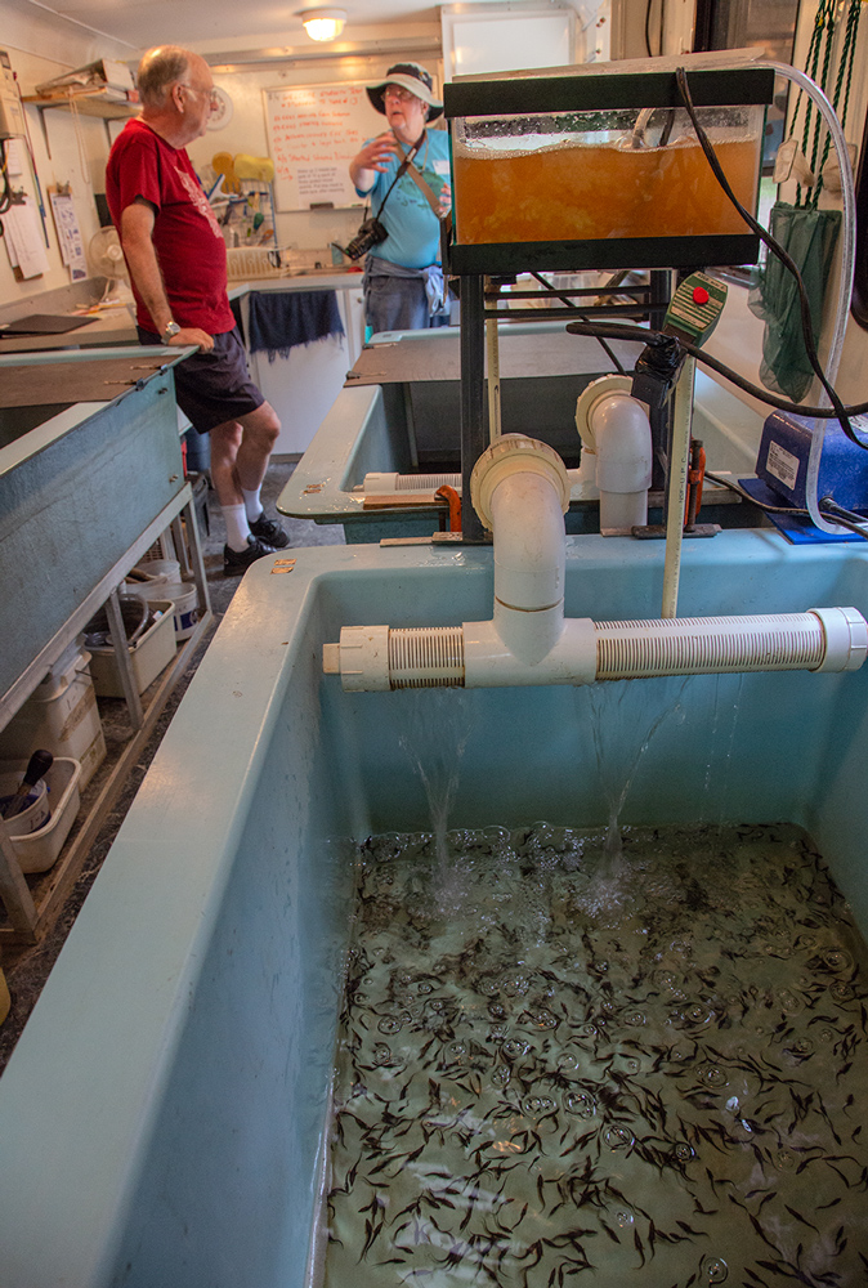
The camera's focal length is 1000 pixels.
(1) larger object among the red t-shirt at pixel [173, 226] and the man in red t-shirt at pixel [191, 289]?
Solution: The man in red t-shirt
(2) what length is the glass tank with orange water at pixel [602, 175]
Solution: About 0.46 metres
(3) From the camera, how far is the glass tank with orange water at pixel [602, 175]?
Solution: About 1.49 metres
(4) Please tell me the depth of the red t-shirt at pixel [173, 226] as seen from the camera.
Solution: About 3.35 metres
